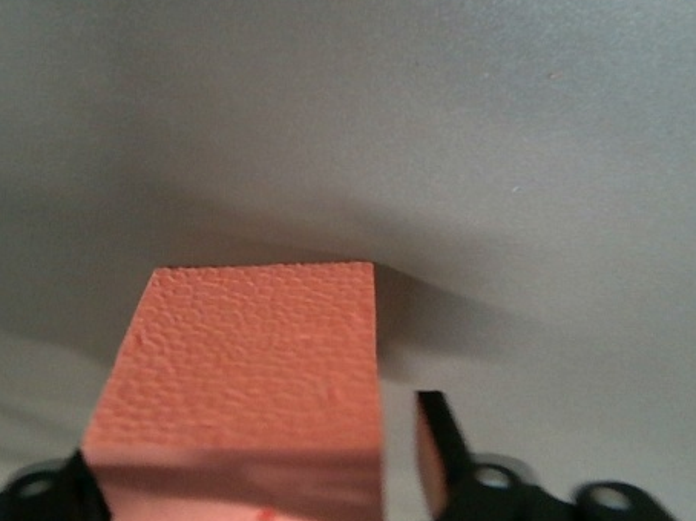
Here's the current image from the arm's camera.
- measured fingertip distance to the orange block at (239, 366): 4.4 cm
